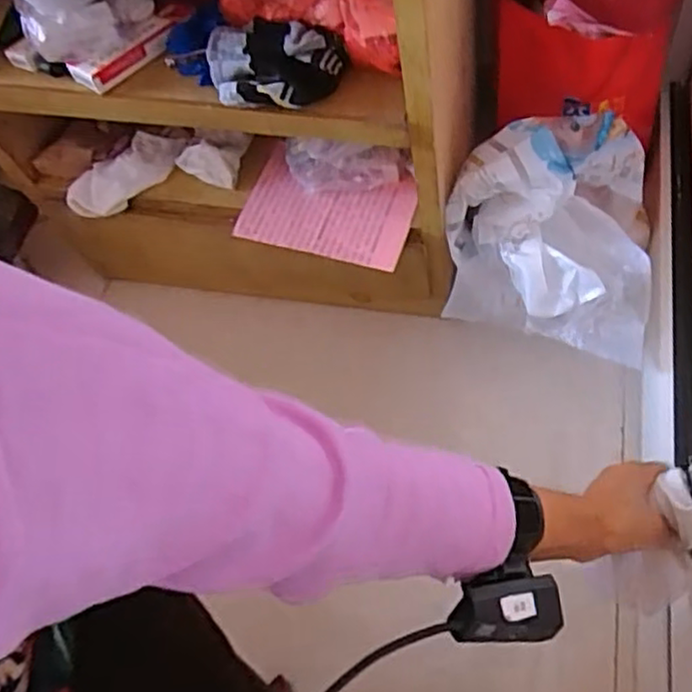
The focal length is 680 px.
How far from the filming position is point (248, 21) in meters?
0.689

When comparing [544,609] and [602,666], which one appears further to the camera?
[602,666]

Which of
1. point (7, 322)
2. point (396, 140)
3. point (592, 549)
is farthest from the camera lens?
point (396, 140)

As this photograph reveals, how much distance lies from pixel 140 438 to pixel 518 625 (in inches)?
11.77

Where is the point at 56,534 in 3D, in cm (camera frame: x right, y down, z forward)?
(-7.5, 4.6, 22.8)

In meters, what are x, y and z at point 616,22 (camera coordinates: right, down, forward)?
(0.327, -0.391, 0.718)

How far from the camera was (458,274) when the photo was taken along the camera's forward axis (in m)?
0.879

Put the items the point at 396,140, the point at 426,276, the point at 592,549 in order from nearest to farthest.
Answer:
the point at 592,549
the point at 396,140
the point at 426,276

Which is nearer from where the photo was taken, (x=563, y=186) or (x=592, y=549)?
(x=592, y=549)

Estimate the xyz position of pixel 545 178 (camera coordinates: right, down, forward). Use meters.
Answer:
(0.230, -0.192, 0.737)

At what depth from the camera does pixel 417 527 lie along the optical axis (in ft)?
1.376

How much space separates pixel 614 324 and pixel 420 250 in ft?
0.870

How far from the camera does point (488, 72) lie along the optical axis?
1.072 metres

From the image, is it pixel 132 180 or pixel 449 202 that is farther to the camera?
pixel 132 180

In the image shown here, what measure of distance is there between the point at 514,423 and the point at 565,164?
0.416m

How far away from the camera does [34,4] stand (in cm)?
65.7

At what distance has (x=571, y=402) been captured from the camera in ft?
3.183

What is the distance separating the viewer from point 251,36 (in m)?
0.672

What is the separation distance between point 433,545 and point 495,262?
19.74 inches

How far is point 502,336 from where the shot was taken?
100.6 centimetres

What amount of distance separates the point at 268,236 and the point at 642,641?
24.96 inches

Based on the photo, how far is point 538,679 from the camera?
0.975 m

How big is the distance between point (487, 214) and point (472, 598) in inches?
19.56
